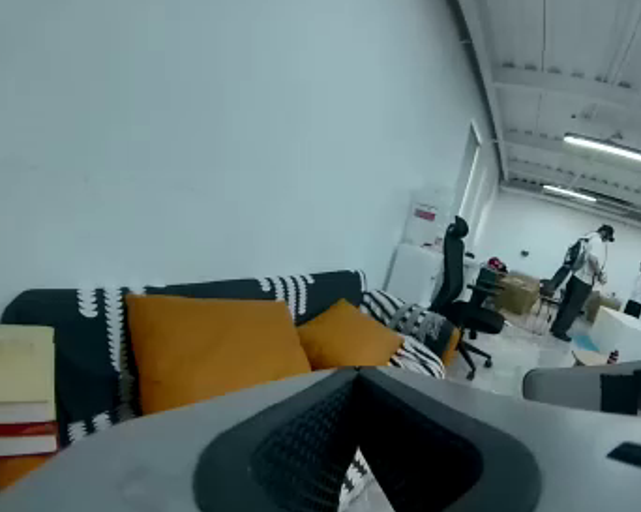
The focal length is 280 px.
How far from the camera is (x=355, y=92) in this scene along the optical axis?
1143 mm

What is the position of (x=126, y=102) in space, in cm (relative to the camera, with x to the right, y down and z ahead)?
(-47.2, -35.5, 55.5)

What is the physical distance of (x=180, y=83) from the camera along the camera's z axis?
63.2cm

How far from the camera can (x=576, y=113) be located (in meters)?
2.227

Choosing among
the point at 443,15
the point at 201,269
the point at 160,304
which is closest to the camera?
the point at 160,304

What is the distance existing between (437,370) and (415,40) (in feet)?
6.092

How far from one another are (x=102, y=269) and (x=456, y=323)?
2201 millimetres

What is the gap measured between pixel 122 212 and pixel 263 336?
20.24 inches

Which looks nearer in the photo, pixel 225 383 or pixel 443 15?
pixel 225 383

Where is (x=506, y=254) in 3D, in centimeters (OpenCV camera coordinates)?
(334.8, 1.2, 448.0)

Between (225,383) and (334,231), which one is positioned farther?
(334,231)

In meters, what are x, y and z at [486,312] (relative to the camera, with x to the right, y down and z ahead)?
(1.325, 0.475, 2.050)

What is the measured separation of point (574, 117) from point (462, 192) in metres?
1.690

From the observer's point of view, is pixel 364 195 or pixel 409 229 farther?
pixel 409 229

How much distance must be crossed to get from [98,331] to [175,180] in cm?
43.5

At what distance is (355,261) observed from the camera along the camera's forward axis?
63.80 inches

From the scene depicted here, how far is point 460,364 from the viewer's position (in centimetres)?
201.2

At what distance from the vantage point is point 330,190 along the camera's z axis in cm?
125.2

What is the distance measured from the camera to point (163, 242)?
761 millimetres

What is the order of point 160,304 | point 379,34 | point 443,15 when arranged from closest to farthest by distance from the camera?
point 160,304
point 379,34
point 443,15

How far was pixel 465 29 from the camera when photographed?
1843 mm

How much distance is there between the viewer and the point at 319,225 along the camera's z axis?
4.166 ft

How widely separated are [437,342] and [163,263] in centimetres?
127.3
